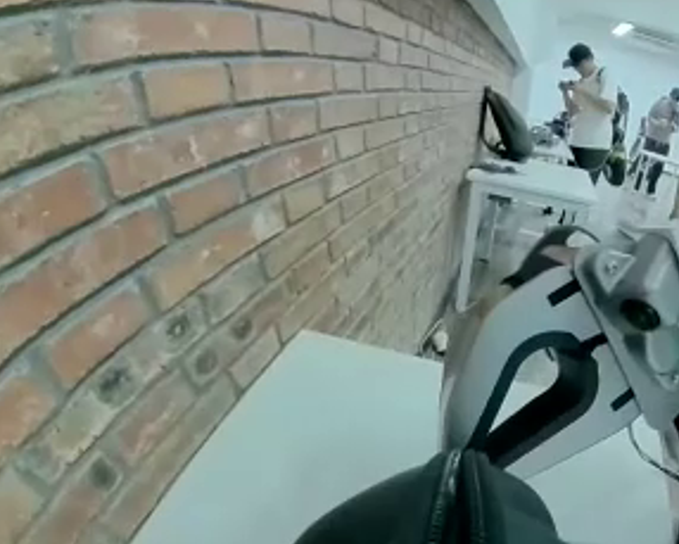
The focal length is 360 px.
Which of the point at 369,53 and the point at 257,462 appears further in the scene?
the point at 369,53

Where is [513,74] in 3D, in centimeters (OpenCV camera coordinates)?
(155.8, -201.4, 320.2)

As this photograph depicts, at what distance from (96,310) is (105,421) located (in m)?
0.109

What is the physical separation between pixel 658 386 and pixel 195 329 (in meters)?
0.451

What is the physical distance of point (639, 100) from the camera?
3.250m

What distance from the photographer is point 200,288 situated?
1.430ft

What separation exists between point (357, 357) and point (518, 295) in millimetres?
454

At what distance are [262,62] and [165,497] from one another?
551 mm

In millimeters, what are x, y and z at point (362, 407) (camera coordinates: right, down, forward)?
(27, 190, 484)

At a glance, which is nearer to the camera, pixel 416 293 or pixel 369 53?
pixel 369 53

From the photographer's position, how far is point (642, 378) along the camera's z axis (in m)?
0.128

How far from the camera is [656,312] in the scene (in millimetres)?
106

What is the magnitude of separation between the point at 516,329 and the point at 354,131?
2.167 feet

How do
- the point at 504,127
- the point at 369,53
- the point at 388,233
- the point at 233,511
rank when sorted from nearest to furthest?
the point at 233,511
the point at 369,53
the point at 388,233
the point at 504,127

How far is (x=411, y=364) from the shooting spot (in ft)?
1.812

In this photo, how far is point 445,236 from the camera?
1.688 metres

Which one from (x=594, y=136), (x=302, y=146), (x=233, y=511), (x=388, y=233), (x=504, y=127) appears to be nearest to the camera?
(x=233, y=511)

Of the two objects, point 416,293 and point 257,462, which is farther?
point 416,293

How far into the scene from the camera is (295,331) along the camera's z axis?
0.637 metres

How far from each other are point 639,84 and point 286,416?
5.018 meters

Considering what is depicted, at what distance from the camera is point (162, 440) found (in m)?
0.385

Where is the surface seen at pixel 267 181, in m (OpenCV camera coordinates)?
(-0.100, -0.125, 0.522)

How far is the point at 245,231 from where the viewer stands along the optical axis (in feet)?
1.634
